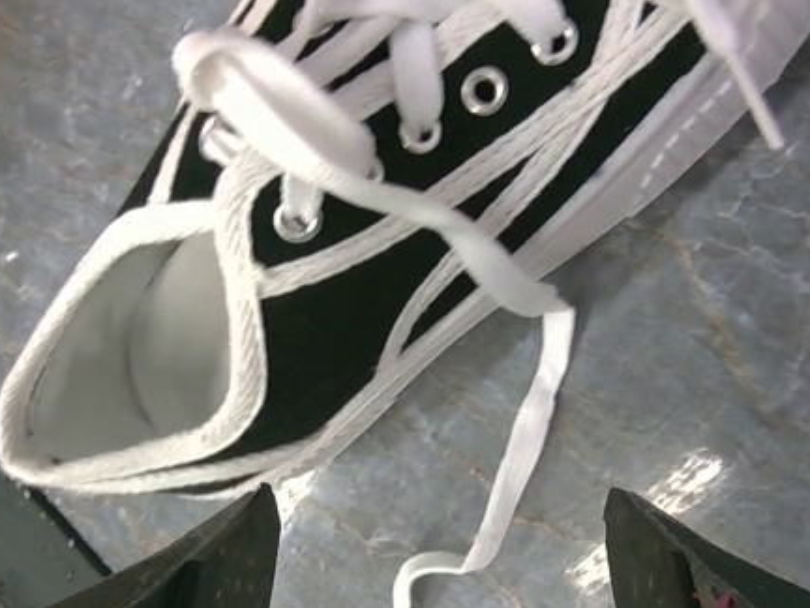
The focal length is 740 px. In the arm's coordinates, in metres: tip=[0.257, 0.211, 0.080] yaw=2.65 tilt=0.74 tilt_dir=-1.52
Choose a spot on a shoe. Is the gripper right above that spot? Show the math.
Shoe: at (405, 134)
Where the gripper would land: (545, 426)
Offset right in the image ≈ -0.011 m
Offset up in the image ≈ 0.073 m
Image right, in the arm's axes = (cos(yaw), sin(yaw)) = (cos(2.65), sin(2.65)) = (-0.882, 0.472)
Image up, in the arm's axes = (-sin(yaw), cos(yaw)) = (-0.472, -0.882)
Move = offset right × image right + offset up × image up = -0.011 × (-0.882, 0.472) + 0.073 × (-0.472, -0.882) = (-0.025, -0.070) m
Target = tip + move = (0.257, 0.211) + (-0.025, -0.070) = (0.232, 0.141) m
Distance to move = √((-0.025)² + (-0.070)²) = 0.074 m
Lined up (within 0.02 m)? 0.074 ≥ 0.02, so no
